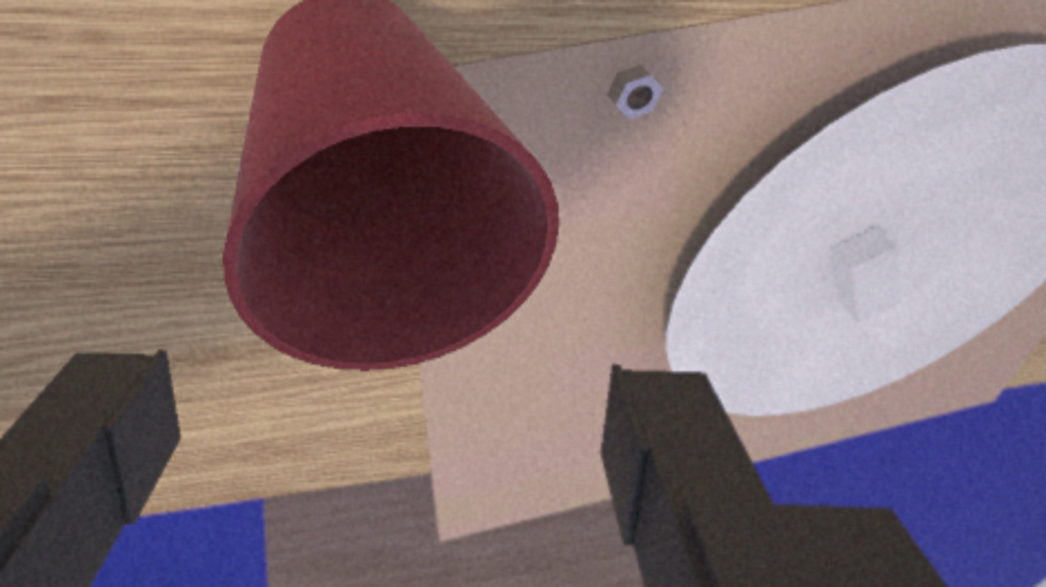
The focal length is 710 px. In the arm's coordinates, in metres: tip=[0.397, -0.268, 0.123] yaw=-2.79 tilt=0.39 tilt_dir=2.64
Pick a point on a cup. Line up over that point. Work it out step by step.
Cup: pixel (377, 203)
Going straight down, the gripper lands at: (305, 24)
Error right in the picture ≈ 0.015 m
Error up in the picture ≈ -0.052 m
Picture right, in the arm's axes = (cos(yaw), sin(yaw)) = (cos(-2.79), sin(-2.79)) = (-0.939, -0.344)
Picture up, in the arm's axes = (-sin(yaw), cos(yaw)) = (0.344, -0.939)
Move = error right × picture right + error up × picture up = 0.015 × (-0.939, -0.344) + (-0.052) × (0.344, -0.939) = (-0.032, 0.044) m
Target = tip + move = (0.397, -0.268) + (-0.032, 0.044) = (0.365, -0.224) m
Distance to move = √((-0.032)² + 0.044²) = 0.054 m
Already lined up (within 0.02 m)? 0.054 ≥ 0.02, so no
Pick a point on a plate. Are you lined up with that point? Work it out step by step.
Plate: pixel (935, 185)
Going straight down, the gripper lands at: (305, 24)
Error right in the picture ≈ 0.286 m
Error up in the picture ≈ -0.117 m
Picture right, in the arm's axes = (cos(yaw), sin(yaw)) = (cos(-2.79), sin(-2.79)) = (-0.939, -0.344)
Picture up, in the arm's axes = (-sin(yaw), cos(yaw)) = (0.344, -0.939)
Move = error right × picture right + error up × picture up = 0.286 × (-0.939, -0.344) + (-0.117) × (0.344, -0.939) = (-0.309, 0.011) m
Target = tip + move = (0.397, -0.268) + (-0.309, 0.011) = (0.088, -0.257) m
Distance to move = √((-0.309)² + 0.011²) = 0.309 m
Lined up (within 0.02 m)? 0.309 ≥ 0.02, so no
